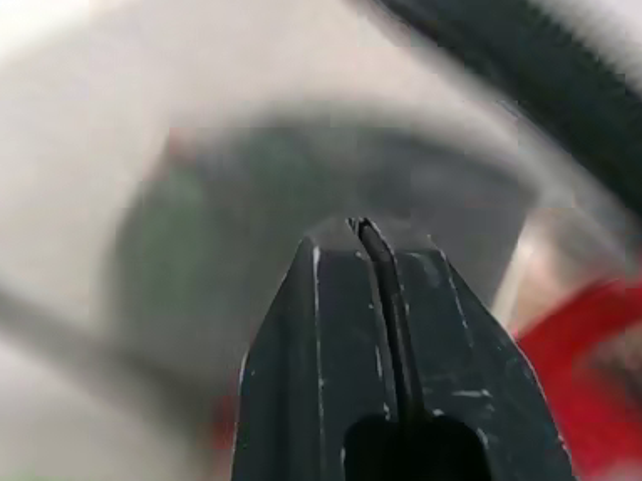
Q: Is the separation between pixel (361, 324) and the camera under 0.035m?
A: No.
Q: How far is pixel (418, 322) from me, looking through this camera (m)?
A: 0.070m.
Q: Depth ordering question: pixel (129, 262) in front of pixel (466, 332) relative to the camera?
A: No.
Q: what depth is pixel (565, 478) at
Use m.
A: 0.063m.
